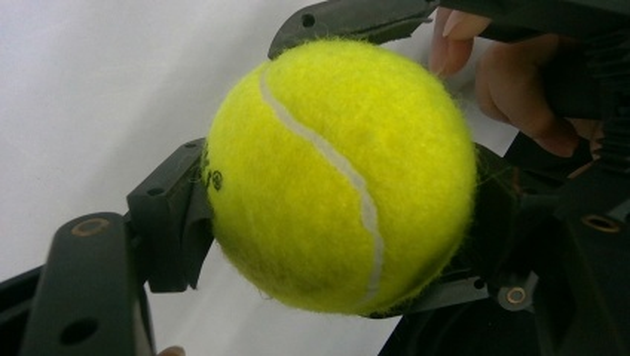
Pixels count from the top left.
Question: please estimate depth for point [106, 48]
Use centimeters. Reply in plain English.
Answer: The range from the camera to point [106, 48] is 13.6 centimeters.

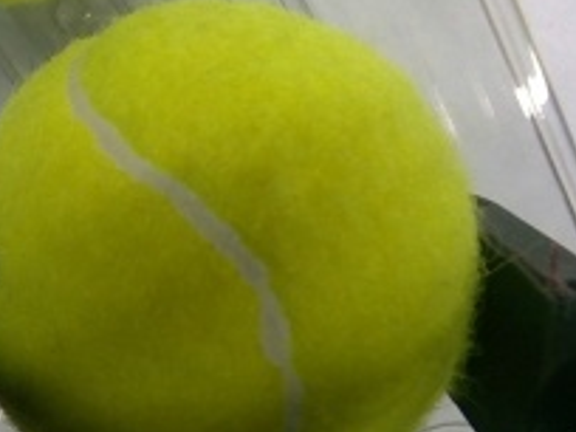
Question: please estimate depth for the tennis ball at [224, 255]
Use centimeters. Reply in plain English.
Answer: The range from the camera to the tennis ball at [224, 255] is 6.8 centimeters.

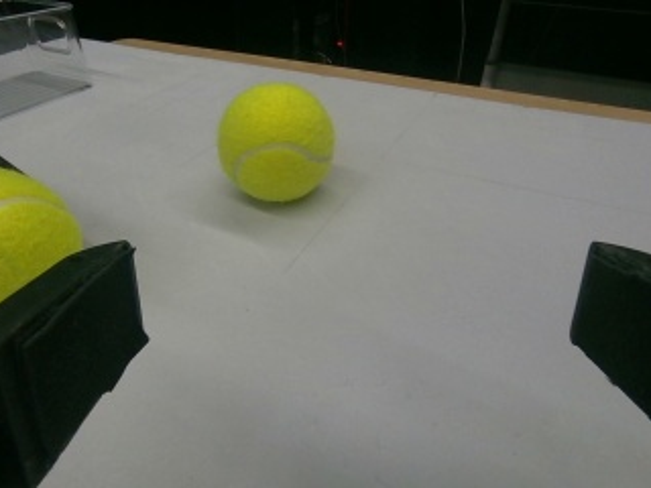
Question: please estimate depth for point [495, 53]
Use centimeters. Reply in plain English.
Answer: The range from the camera to point [495, 53] is 146.1 centimeters.

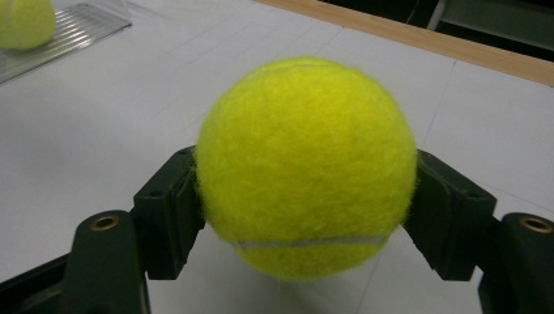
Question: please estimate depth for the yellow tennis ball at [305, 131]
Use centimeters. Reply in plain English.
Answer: The range from the camera to the yellow tennis ball at [305, 131] is 5.3 centimeters.

